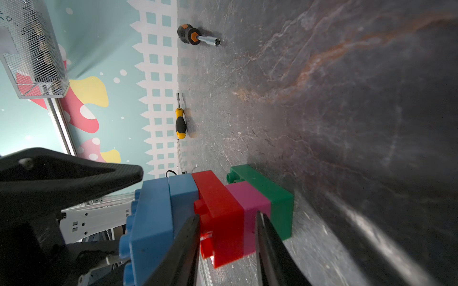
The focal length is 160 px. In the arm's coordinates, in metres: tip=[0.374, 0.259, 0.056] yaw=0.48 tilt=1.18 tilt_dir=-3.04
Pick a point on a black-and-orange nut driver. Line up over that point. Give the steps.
Black-and-orange nut driver: at (195, 36)
Where the gripper would land: (226, 229)
Offset right in the image ≈ -0.213 m
Offset up in the image ≈ 0.195 m
Image right, in the arm's axes = (cos(yaw), sin(yaw)) = (cos(0.48), sin(0.48)) = (0.887, 0.462)
Image up, in the arm's axes = (-sin(yaw), cos(yaw)) = (-0.462, 0.887)
Move = offset right × image right + offset up × image up = -0.213 × (0.887, 0.462) + 0.195 × (-0.462, 0.887) = (-0.279, 0.075) m
Target = tip + move = (0.374, 0.259) + (-0.279, 0.075) = (0.095, 0.334) m
Length of the move = √((-0.279)² + 0.075²) = 0.289 m
Lined up already (within 0.02 m)? 0.289 ≥ 0.02, so no
